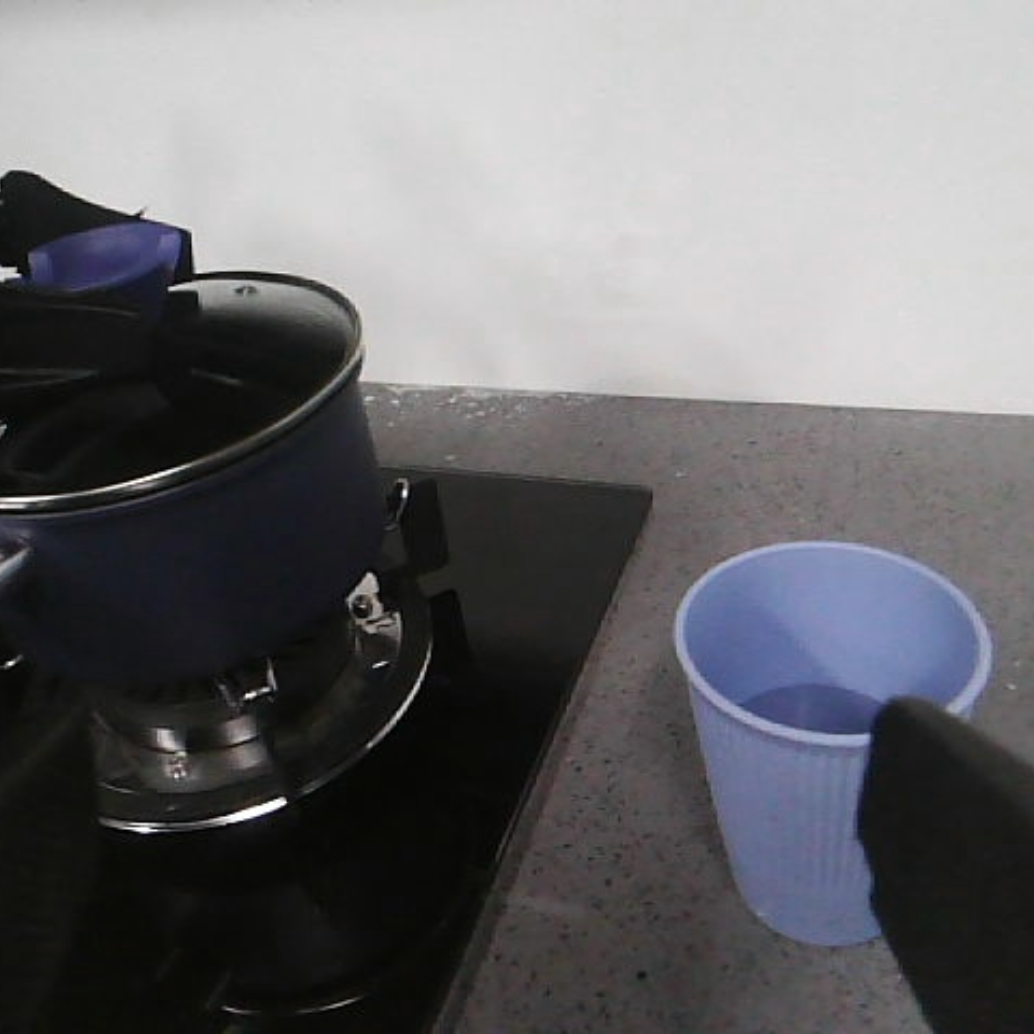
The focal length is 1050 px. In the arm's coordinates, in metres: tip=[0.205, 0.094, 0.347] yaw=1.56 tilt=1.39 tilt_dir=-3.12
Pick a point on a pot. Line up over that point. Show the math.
Pot: pixel (182, 559)
Where the gripper would land: below the image
Offset right in the image ≈ -0.107 m
Offset up in the image ≈ 0.180 m
Image right, in the arm's axes = (cos(yaw), sin(yaw)) = (cos(1.56), sin(1.56)) = (0.011, 1.000)
Image up, in the arm's axes = (-sin(yaw), cos(yaw)) = (-1.000, 0.011)
Move = offset right × image right + offset up × image up = -0.107 × (0.011, 1.000) + 0.180 × (-1.000, 0.011) = (-0.181, -0.105) m
Target = tip + move = (0.205, 0.094) + (-0.181, -0.105) = (0.024, -0.011) m
Length of the move = √((-0.181)² + (-0.105)²) = 0.209 m
Lined up already (within 0.02 m)? 0.209 ≥ 0.02, so no
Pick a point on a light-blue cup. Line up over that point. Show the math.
Light-blue cup: pixel (808, 752)
Where the gripper would land: below the image
Offset right in the image ≈ 0.059 m
Offset up in the image ≈ 0.106 m
Image right, in the arm's axes = (cos(yaw), sin(yaw)) = (cos(1.56), sin(1.56)) = (0.011, 1.000)
Image up, in the arm's axes = (-sin(yaw), cos(yaw)) = (-1.000, 0.011)
Move = offset right × image right + offset up × image up = 0.059 × (0.011, 1.000) + 0.106 × (-1.000, 0.011) = (-0.105, 0.060) m
Target = tip + move = (0.205, 0.094) + (-0.105, 0.060) = (0.100, 0.154) m
Length of the move = √((-0.105)² + 0.060²) = 0.121 m
Lined up already (within 0.02 m)? 0.121 ≥ 0.02, so no
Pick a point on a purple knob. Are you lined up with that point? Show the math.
Purple knob: pixel (106, 259)
Where the gripper would land: below the image
Offset right in the image ≈ -0.128 m
Offset up in the image ≈ 0.261 m
Image right, in the arm's axes = (cos(yaw), sin(yaw)) = (cos(1.56), sin(1.56)) = (0.011, 1.000)
Image up, in the arm's axes = (-sin(yaw), cos(yaw)) = (-1.000, 0.011)
Move = offset right × image right + offset up × image up = -0.128 × (0.011, 1.000) + 0.261 × (-1.000, 0.011) = (-0.262, -0.125) m
Target = tip + move = (0.205, 0.094) + (-0.262, -0.125) = (-0.057, -0.031) m
Length of the move = √((-0.262)² + (-0.125)²) = 0.290 m
Lined up (within 0.02 m)? 0.290 ≥ 0.02, so no
